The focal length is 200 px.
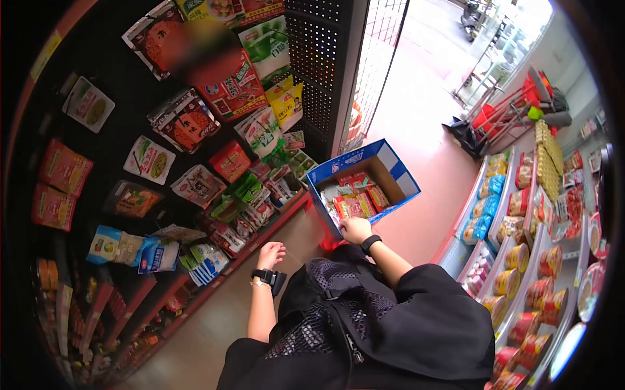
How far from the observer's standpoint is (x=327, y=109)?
811 millimetres

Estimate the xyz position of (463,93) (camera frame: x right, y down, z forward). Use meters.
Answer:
(1.809, -1.183, 1.586)

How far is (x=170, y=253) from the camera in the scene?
0.67 meters

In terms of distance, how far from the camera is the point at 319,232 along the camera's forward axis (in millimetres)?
1269

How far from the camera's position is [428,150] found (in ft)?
5.04

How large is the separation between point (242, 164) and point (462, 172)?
6.422ft

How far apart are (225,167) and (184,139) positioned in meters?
0.20

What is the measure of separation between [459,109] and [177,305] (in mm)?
3036

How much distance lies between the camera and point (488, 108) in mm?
1172

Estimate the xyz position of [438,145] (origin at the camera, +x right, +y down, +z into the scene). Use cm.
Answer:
(115.4, -43.9, 146.9)

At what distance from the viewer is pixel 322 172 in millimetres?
677

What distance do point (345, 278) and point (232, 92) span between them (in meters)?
0.56

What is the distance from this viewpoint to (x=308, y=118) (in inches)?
39.19

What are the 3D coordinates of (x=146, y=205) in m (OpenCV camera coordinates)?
(-0.486, 0.031, 0.456)

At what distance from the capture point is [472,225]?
996 millimetres

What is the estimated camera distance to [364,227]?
0.54m
